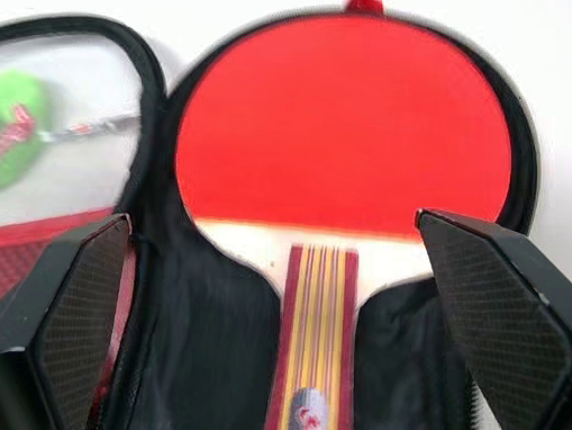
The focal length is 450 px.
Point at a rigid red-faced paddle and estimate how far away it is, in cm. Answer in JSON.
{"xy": [329, 126], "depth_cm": 21.6}
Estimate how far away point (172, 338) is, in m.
0.178
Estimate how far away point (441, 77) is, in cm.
22.3
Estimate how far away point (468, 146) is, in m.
0.198
